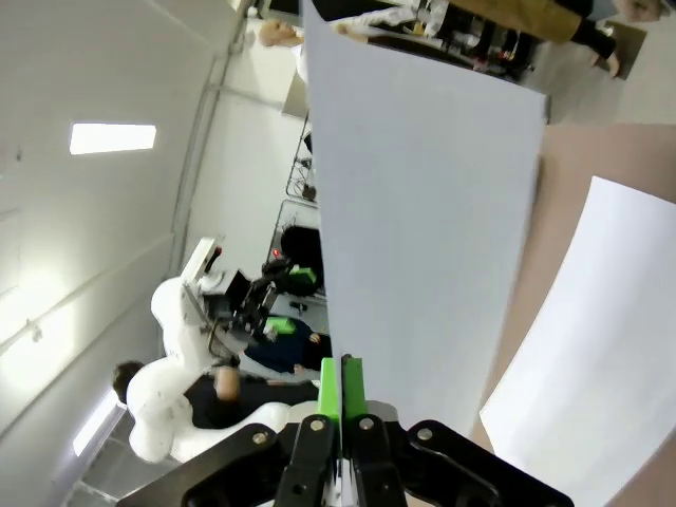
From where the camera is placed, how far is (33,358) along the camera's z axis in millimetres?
1909

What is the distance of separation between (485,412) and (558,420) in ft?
0.426

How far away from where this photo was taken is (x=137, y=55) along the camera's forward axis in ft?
7.380

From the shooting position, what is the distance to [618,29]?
1.237 metres

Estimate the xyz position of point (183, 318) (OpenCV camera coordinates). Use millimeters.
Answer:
(-263, 88, 592)

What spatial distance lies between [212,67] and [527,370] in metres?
4.406

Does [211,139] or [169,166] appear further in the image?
[211,139]

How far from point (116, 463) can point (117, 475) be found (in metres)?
0.149

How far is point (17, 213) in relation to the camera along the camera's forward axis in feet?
5.076

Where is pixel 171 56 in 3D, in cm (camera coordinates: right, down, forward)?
(-148.6, -182.1, 275.5)

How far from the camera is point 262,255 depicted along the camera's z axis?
467.3 cm

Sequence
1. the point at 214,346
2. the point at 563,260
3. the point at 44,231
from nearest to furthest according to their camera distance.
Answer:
the point at 563,260 < the point at 214,346 < the point at 44,231

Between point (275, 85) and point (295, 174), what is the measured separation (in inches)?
43.36

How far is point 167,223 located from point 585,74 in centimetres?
412.5

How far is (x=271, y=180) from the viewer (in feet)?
14.380

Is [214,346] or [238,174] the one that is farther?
[238,174]

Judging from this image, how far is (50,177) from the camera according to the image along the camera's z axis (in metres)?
1.785

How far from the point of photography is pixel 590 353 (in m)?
0.269

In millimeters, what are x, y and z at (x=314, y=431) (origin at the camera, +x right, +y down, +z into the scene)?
(-7, 44, 96)

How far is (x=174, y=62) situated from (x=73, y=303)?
87.01 inches

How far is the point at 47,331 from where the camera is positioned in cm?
205.8

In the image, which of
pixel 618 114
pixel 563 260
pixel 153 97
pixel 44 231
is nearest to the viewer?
pixel 563 260
